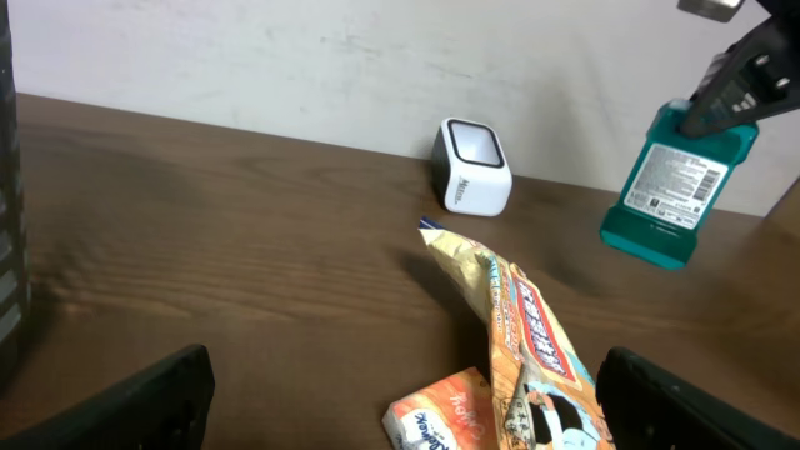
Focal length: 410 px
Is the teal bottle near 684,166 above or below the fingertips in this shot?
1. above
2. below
1
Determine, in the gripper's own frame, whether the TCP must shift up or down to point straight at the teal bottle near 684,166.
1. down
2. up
1
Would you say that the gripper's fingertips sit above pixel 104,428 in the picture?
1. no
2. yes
2
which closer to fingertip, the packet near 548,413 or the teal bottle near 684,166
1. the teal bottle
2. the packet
2
